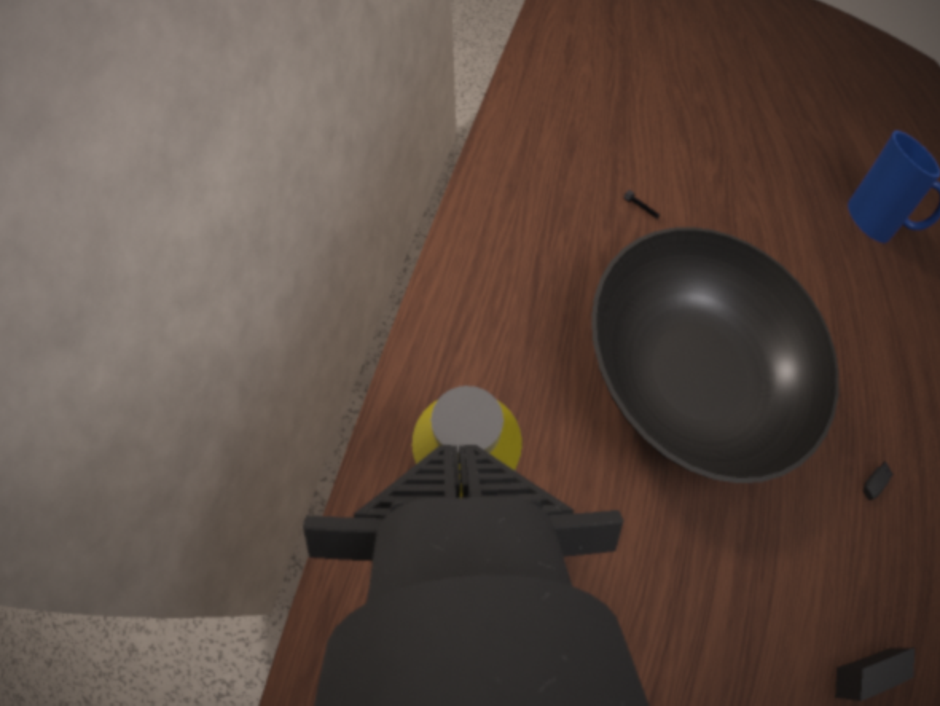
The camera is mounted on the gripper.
Ignoring sideways offset, the bottle is ahead of the fingertips along the tool axis by 2.8 cm.
Ignoring sideways offset, the plug is ahead of the fingertips along the tool axis by 5.2 cm.
Ignoring sideways offset, the bolt is ahead of the fingertips along the tool axis by 25.7 cm.
